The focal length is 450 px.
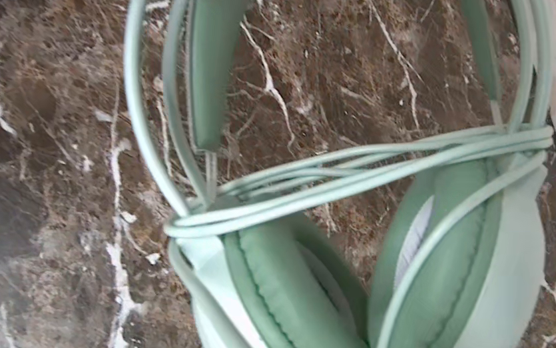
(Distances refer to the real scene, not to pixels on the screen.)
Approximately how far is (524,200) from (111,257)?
1.117 feet

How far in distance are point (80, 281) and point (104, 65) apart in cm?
17.8

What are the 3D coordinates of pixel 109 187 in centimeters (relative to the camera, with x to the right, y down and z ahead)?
(-13.8, 1.1, 42.3)

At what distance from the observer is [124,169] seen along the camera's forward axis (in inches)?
16.90

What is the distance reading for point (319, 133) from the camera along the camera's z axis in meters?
0.477

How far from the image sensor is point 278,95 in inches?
18.70

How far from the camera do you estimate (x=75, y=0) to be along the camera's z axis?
1.476 ft

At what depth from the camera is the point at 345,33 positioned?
1.673ft

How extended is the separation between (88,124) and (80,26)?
8.5 centimetres

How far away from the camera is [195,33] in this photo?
187mm

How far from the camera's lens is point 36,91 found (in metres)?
0.428

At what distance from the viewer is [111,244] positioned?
1.360 ft

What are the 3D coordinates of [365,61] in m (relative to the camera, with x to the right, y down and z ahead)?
(0.105, -0.121, 0.508)

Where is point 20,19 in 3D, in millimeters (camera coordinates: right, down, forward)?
(-211, -123, 437)

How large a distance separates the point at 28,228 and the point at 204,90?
0.275 m

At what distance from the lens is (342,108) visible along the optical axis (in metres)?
0.489
